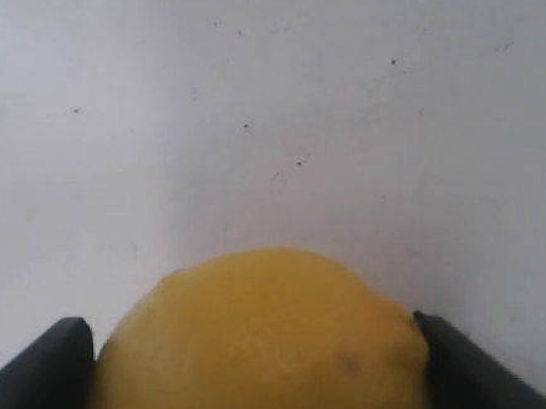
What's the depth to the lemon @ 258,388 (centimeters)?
The lemon @ 258,388 sits about 9.2 centimeters away.
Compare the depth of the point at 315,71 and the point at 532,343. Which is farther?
The point at 315,71 is further.
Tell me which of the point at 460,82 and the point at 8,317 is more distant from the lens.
I think the point at 8,317.
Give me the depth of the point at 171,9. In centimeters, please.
Roughly 16.6 centimeters.
